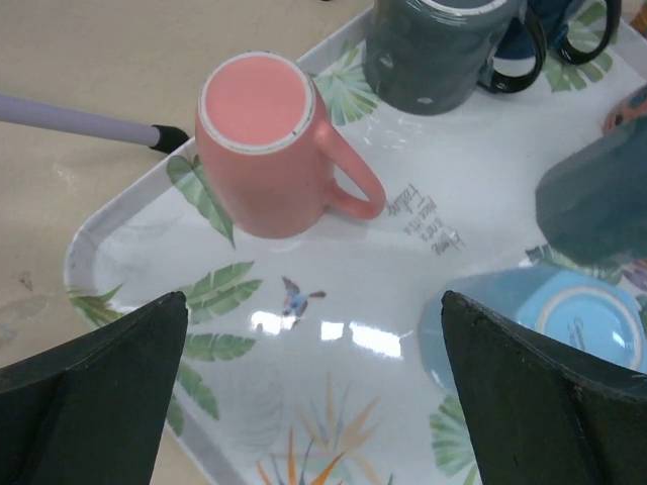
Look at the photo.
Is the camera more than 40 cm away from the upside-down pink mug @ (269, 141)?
no
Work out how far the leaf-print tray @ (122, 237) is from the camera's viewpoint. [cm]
29.6
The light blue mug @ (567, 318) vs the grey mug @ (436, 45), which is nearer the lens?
light blue mug
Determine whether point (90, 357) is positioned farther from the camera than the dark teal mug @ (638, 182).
no
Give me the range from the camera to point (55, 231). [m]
0.299
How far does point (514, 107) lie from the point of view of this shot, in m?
0.337
